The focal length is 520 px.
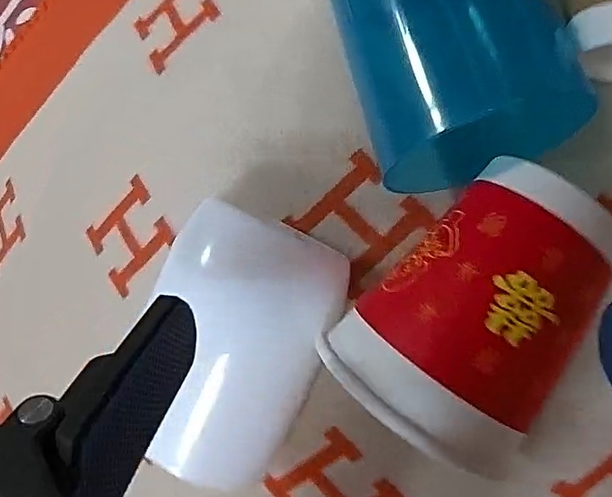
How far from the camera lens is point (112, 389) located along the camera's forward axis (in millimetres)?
89

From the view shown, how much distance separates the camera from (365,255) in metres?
0.201

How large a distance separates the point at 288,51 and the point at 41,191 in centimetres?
17.3

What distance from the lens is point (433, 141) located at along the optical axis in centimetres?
13.7

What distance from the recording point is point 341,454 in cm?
19.9

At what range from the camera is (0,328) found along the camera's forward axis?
0.293 m

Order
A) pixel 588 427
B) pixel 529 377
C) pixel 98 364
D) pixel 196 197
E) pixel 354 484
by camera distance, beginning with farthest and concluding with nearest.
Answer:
pixel 196 197 > pixel 354 484 > pixel 588 427 > pixel 529 377 > pixel 98 364

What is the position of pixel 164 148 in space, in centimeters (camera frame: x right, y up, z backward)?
(-7.0, 4.7, -24.6)

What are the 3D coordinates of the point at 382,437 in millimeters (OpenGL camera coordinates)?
(27, -74, -193)

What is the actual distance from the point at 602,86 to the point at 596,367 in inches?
4.16

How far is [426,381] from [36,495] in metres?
0.090

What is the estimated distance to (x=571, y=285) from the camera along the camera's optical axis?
12.3cm

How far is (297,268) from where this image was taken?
0.538 ft

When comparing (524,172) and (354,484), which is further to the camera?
(354,484)

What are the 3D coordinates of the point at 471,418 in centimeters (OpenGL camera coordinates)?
(3.9, -4.3, -12.0)

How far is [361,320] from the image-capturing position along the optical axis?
0.141 meters

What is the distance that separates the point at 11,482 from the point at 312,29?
210mm

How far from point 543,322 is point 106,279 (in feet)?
0.684

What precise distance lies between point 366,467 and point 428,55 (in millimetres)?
153

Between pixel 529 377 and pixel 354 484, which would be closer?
pixel 529 377

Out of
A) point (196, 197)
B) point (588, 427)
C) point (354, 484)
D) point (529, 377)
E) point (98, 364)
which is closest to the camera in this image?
point (98, 364)

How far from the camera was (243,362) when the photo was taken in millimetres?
164

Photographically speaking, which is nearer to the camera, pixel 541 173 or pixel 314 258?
pixel 541 173
